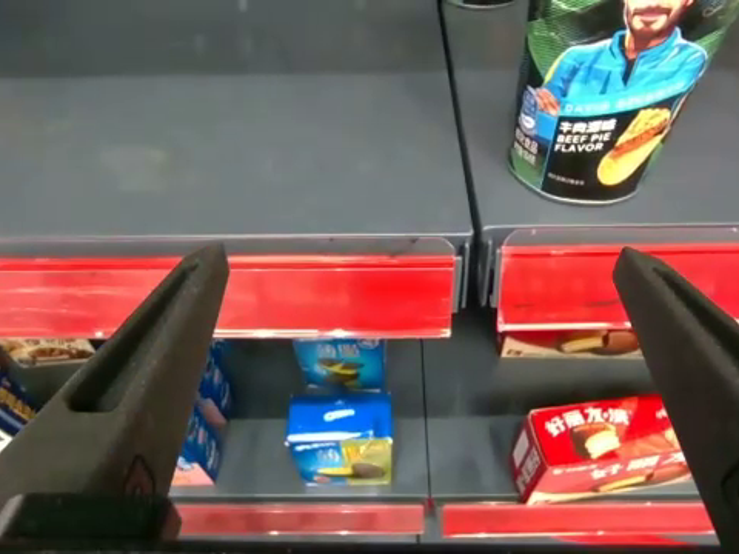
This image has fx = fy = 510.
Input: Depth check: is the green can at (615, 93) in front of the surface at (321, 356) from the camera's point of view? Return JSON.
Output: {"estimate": true}
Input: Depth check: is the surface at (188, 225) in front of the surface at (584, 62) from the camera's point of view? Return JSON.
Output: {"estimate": false}
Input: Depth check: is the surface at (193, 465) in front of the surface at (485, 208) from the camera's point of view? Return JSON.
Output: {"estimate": false}
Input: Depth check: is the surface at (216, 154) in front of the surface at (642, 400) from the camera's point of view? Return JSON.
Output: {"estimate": true}
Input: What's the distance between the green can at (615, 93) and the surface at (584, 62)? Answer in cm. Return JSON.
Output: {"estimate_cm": 1.8}
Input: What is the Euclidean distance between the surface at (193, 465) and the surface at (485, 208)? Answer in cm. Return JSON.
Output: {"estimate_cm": 42.7}
